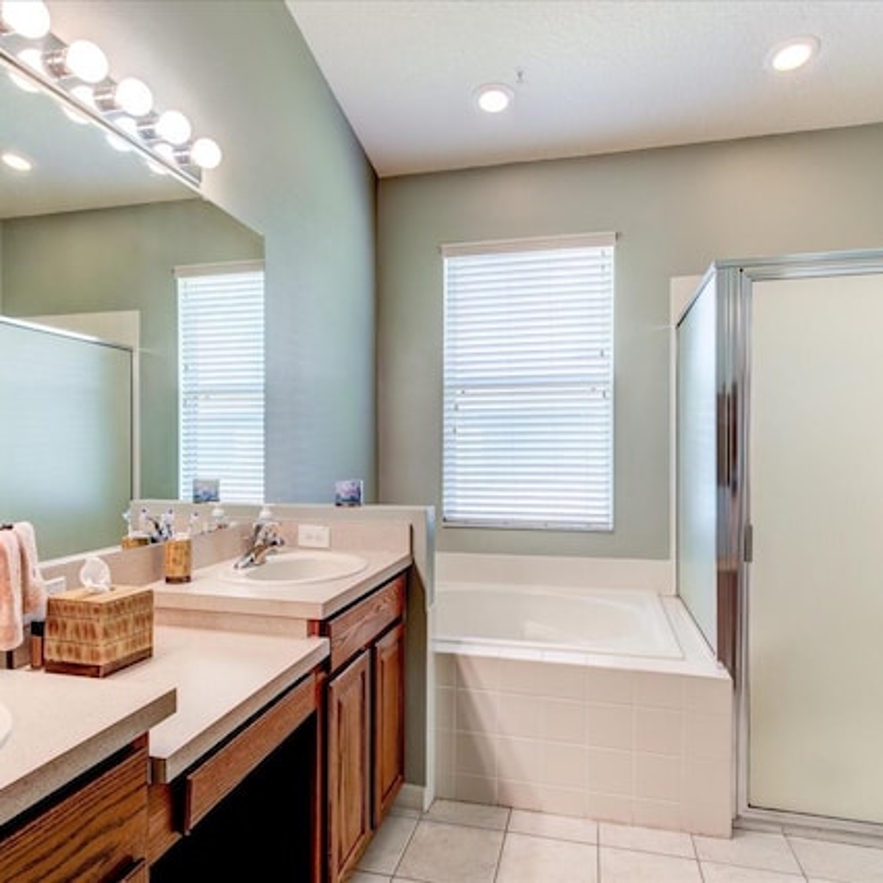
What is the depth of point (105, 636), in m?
1.062
